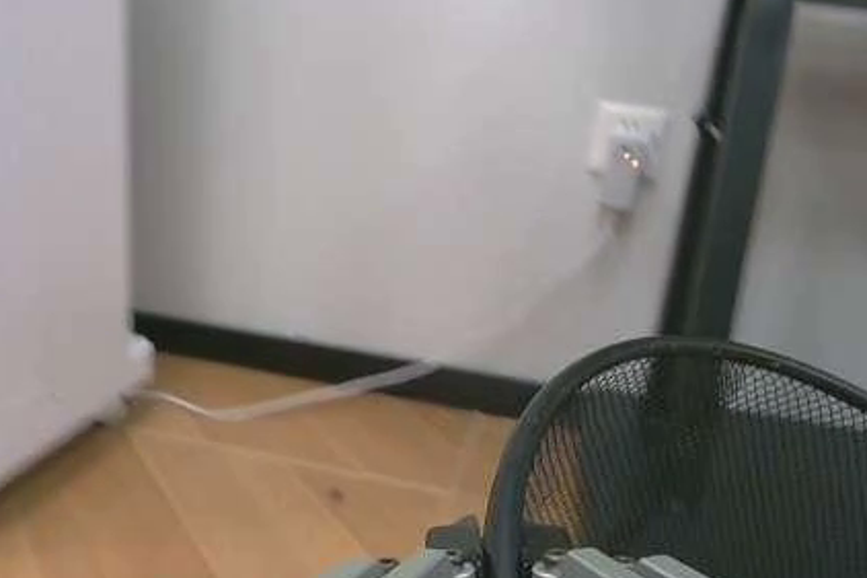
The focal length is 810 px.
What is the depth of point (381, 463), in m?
0.975
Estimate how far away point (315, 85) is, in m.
1.039
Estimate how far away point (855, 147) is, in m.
0.947
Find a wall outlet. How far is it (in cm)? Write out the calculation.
Position in the image: (621, 122)
Opposite edges: (589, 136), (661, 144)
Span in the image = sqrt((661 - 589)**2 + (144 - 136)**2) = 72 px
True span ~ 8.7 cm
Depth = focal length * true span / span in the image = 810 * 8.7 / 72 = 97.9 cm
